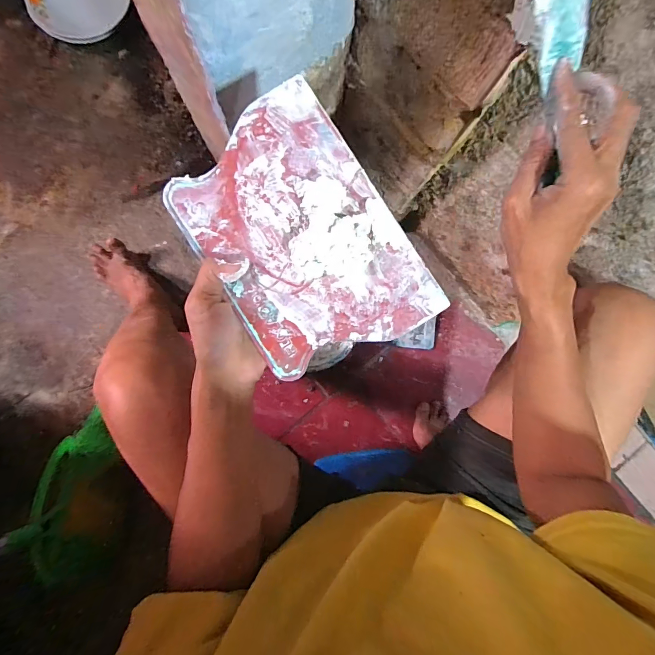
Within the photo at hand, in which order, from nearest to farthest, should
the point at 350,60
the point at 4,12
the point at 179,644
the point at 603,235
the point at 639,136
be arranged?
the point at 179,644, the point at 639,136, the point at 603,235, the point at 350,60, the point at 4,12

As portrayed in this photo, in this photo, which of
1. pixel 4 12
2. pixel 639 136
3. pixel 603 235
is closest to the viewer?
pixel 639 136

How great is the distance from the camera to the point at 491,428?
1.502ft

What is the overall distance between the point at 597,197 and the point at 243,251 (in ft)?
0.839

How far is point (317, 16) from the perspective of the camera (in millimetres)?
368

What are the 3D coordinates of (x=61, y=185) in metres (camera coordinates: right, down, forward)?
(-0.567, -0.303, 0.801)

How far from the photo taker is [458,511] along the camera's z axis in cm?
35.1

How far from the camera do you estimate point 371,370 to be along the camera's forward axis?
774 mm

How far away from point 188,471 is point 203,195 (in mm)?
227

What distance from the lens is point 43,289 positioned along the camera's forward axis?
0.716 metres

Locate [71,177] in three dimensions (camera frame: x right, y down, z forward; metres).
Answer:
(-0.550, -0.322, 0.809)

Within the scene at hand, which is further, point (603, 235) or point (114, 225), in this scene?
point (114, 225)

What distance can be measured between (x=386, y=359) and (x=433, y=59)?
1.715 feet

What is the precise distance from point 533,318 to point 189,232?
0.285 m

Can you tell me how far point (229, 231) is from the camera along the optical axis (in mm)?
289

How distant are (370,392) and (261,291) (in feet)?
1.731

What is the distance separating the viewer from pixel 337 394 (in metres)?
0.772

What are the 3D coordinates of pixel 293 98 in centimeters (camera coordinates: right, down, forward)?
(-2.6, -17.7, 29.1)

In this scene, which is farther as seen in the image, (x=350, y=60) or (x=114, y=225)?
(x=114, y=225)

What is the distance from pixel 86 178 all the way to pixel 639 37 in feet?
3.038

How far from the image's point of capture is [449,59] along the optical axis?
350mm

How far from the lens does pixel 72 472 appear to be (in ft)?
2.040

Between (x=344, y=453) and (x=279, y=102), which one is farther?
(x=344, y=453)
